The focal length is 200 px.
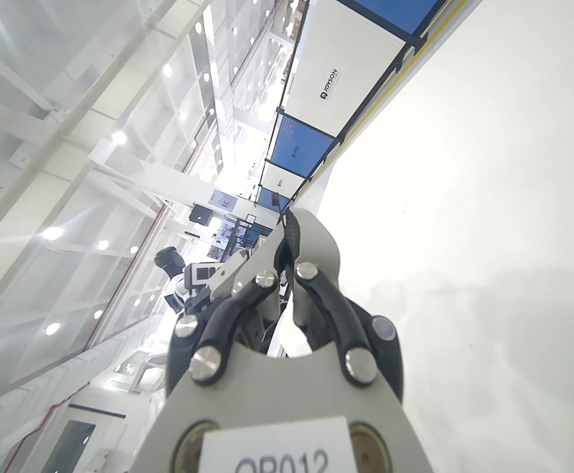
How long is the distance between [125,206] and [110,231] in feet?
1.721

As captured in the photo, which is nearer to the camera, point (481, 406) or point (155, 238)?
point (481, 406)

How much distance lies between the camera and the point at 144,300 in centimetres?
525.5

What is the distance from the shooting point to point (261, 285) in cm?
8.2

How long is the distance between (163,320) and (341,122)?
643.4 centimetres

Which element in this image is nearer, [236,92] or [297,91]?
[297,91]

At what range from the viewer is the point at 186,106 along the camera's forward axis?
4.363 meters

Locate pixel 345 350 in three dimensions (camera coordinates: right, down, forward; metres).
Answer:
(0.013, 0.039, 0.060)

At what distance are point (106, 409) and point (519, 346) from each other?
22.221 ft

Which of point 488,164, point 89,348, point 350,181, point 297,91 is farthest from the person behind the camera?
point 89,348

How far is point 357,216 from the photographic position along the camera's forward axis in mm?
389

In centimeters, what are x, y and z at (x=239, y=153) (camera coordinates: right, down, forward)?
(-179.3, -196.7, 577.6)

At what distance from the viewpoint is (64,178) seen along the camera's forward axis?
2605mm

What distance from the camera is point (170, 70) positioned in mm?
3577

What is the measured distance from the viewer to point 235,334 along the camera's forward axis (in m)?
0.068

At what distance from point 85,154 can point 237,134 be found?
360.4 cm

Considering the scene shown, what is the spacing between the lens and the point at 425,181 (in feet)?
0.832

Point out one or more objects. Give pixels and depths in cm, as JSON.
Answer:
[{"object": "white label", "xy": [280, 453], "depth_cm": 4.2}]
